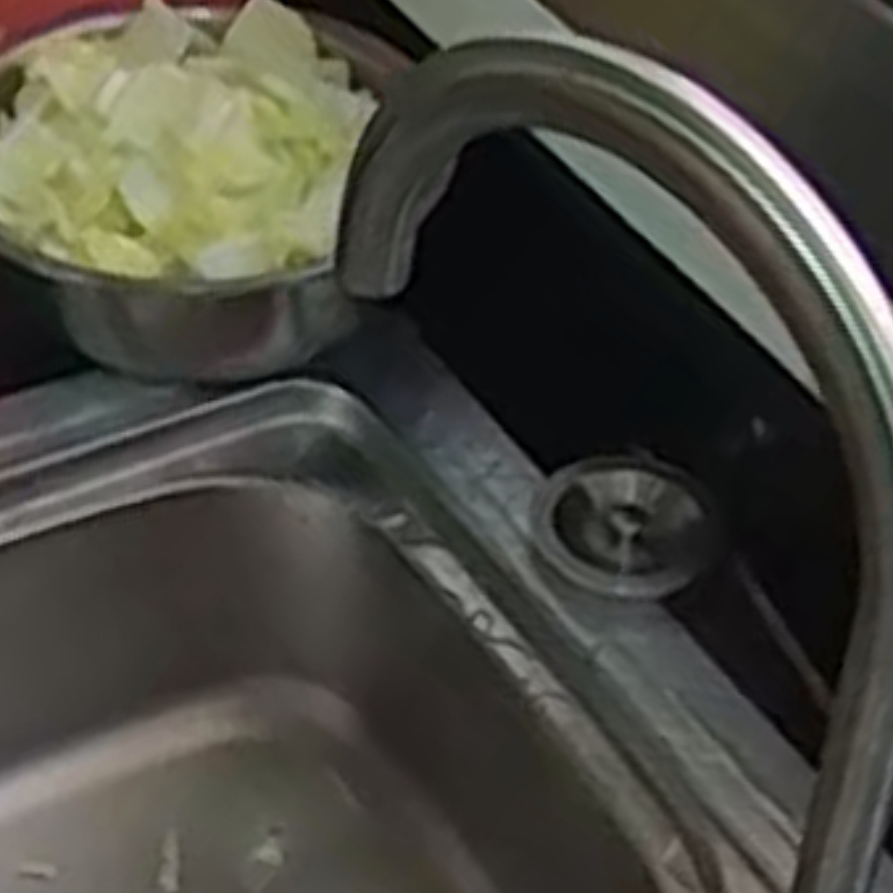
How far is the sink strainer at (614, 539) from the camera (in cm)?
82.0
